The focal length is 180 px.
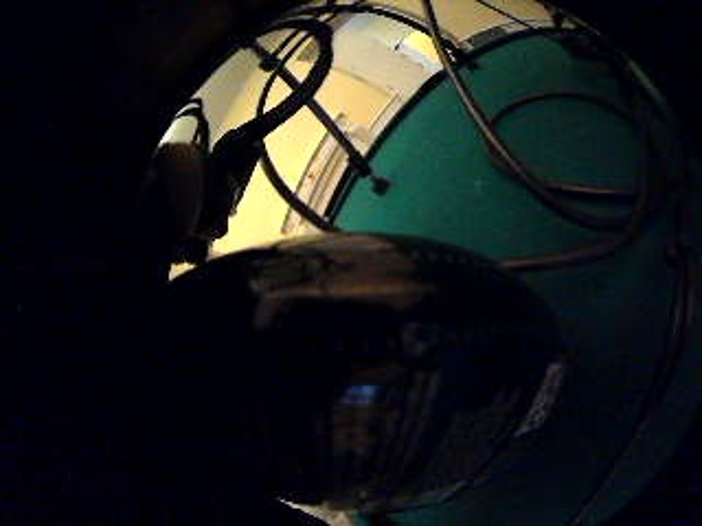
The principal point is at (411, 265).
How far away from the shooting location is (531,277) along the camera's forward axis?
3.31 inches
